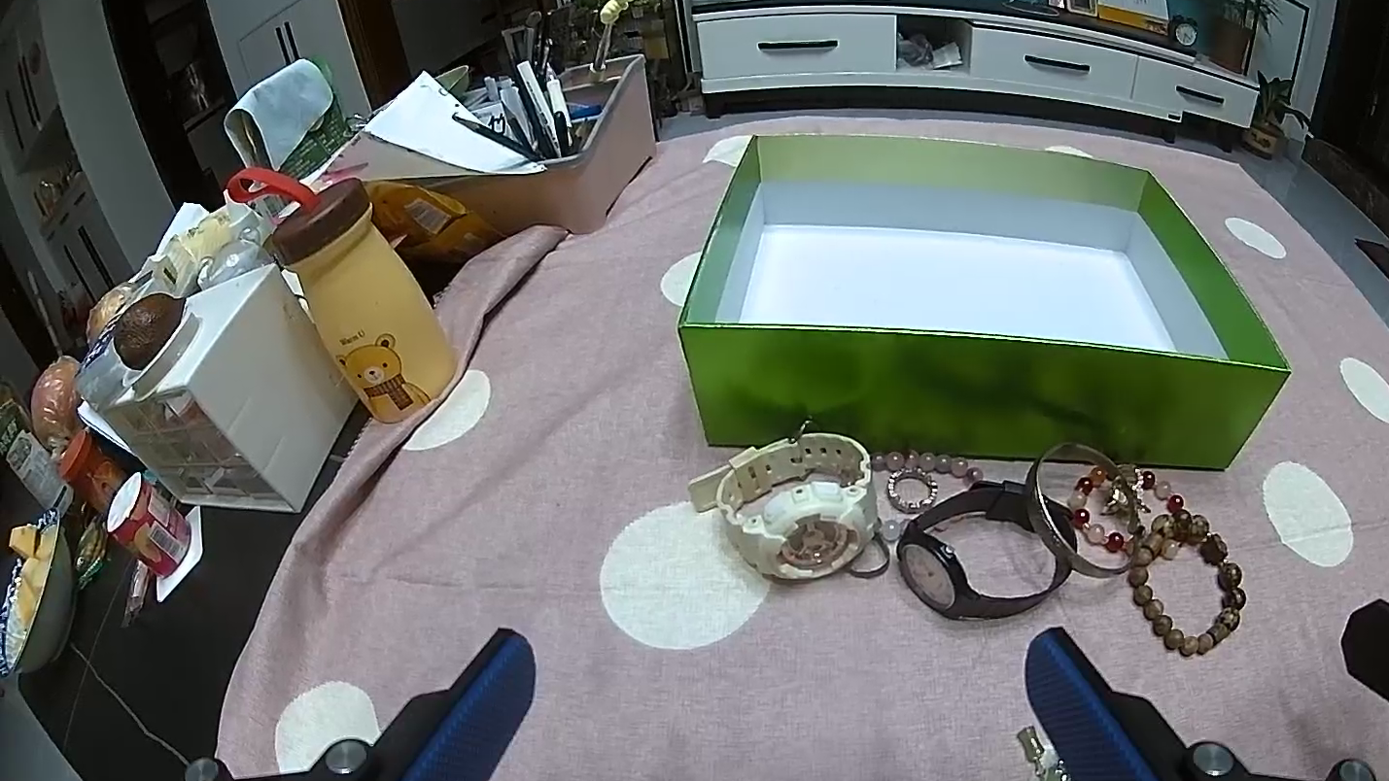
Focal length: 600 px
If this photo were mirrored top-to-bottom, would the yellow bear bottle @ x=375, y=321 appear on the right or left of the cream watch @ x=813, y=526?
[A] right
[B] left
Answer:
[B] left
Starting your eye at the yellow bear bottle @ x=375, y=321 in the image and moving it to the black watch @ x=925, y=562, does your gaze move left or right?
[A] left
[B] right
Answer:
[B] right
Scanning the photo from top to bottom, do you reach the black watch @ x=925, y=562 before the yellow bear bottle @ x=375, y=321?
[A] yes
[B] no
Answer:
[B] no
